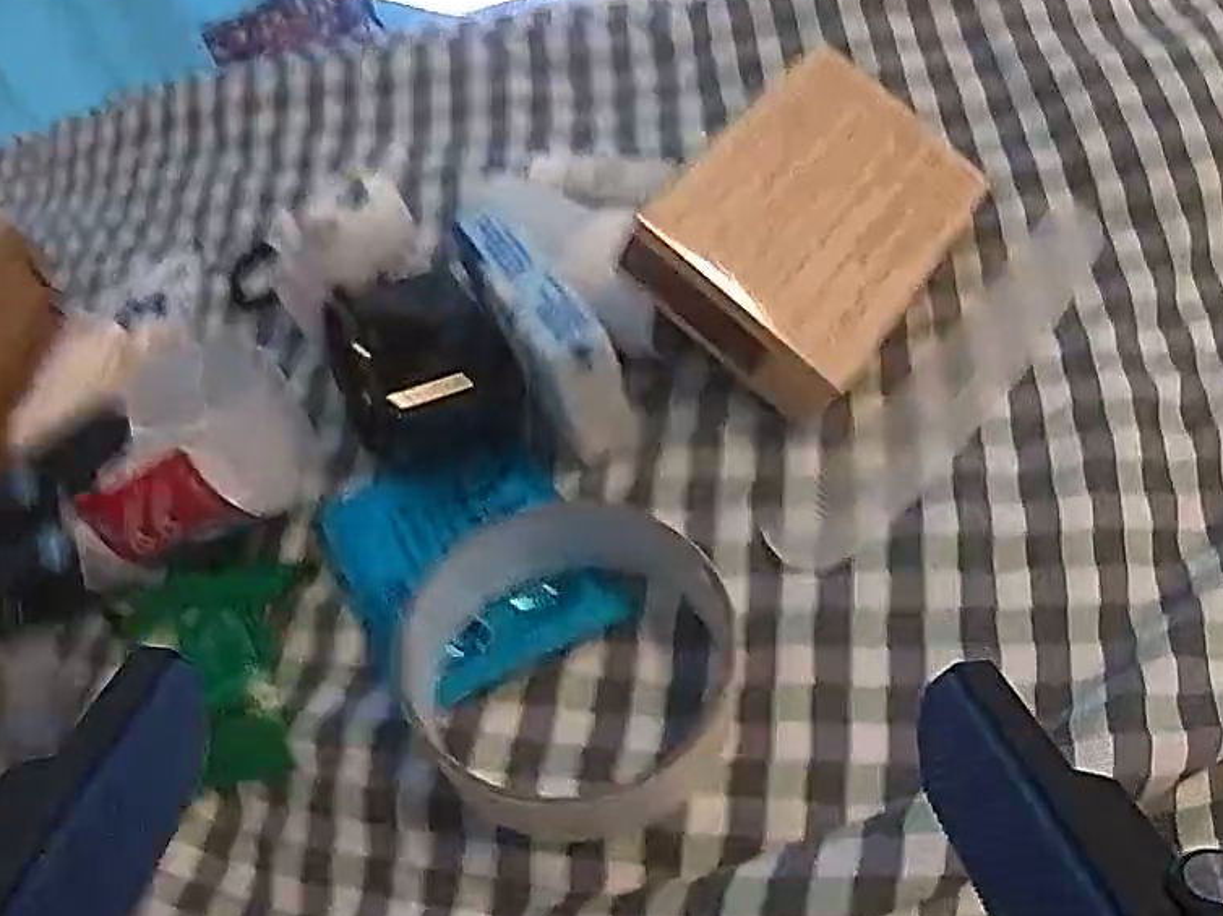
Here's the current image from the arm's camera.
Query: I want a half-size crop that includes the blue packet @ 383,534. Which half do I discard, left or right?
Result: right
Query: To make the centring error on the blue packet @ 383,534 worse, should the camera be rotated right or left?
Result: right
